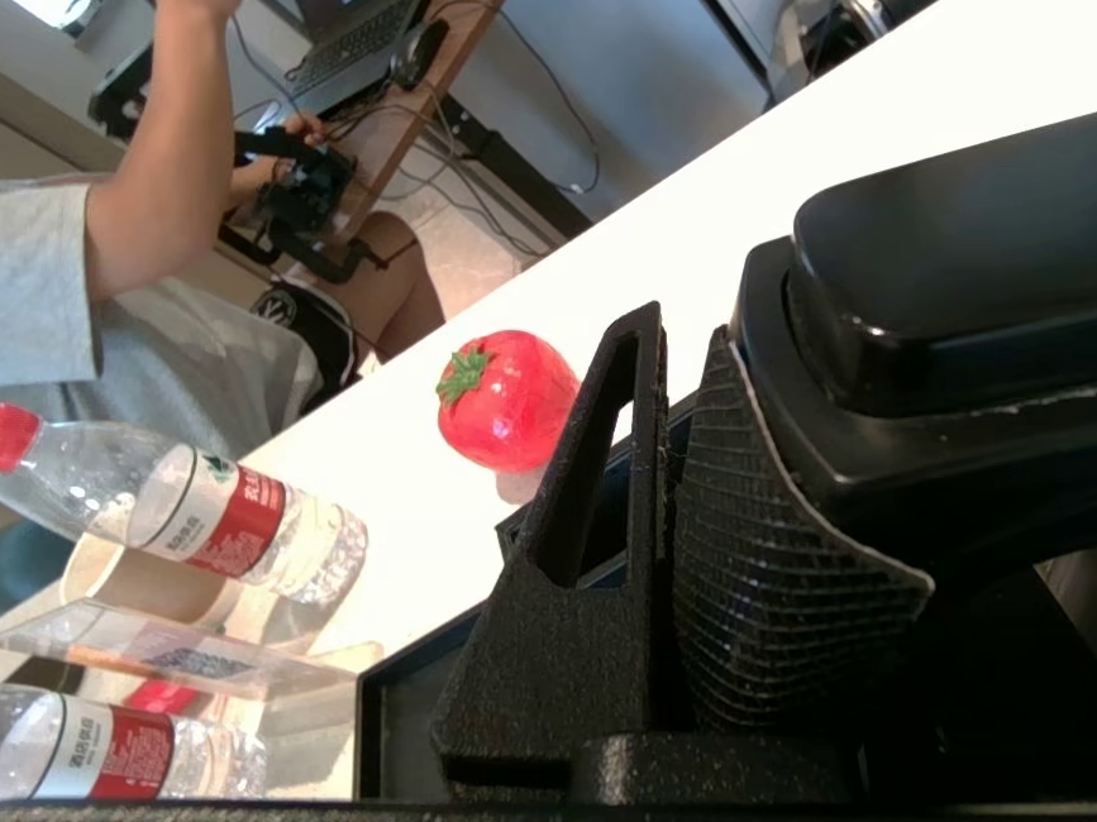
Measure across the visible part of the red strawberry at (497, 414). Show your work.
Real size ≈ 7.4 cm
Opposite edges: (477, 461), (531, 335)
Size in the image = √((531 − 477)² + (461 − 335)²) = 137 px
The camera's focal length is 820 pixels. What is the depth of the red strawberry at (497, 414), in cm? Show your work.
Distance from the camera = focal length × real size ÷ size in the image = 820 × 7.4 ÷ 137 = 44.3 cm
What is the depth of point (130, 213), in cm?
73.6
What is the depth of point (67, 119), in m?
2.639
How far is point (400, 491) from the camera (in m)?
0.533
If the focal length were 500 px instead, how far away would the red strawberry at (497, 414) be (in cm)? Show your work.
Distance from the camera = focal length × real size ÷ size in the image = 500 × 7.4 ÷ 137 = 27.0 cm
